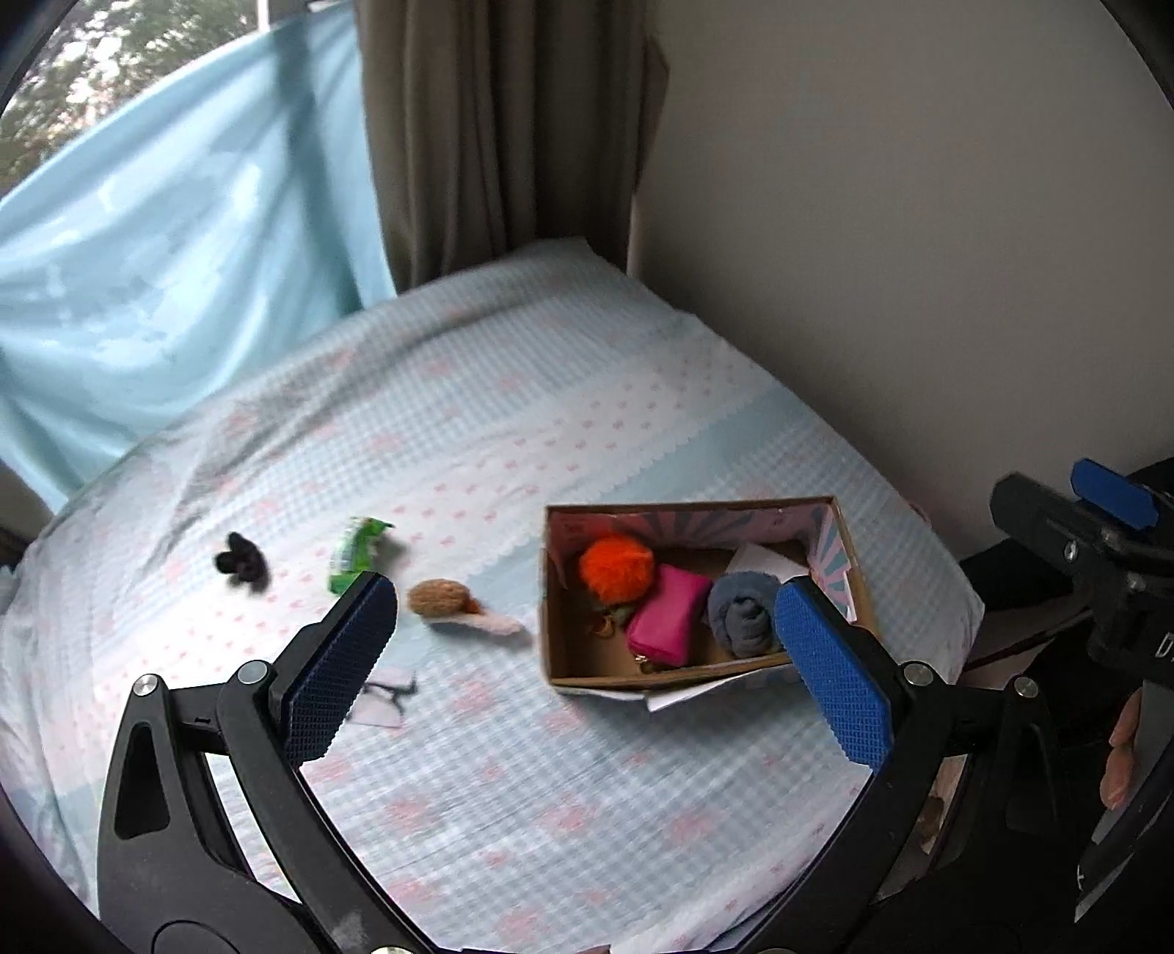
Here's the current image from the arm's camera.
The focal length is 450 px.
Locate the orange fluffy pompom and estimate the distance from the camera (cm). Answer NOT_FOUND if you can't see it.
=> (617, 567), 44.4 centimeters
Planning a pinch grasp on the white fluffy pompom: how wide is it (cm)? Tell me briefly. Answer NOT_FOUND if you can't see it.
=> NOT_FOUND
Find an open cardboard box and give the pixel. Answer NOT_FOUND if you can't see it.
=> (734, 670)
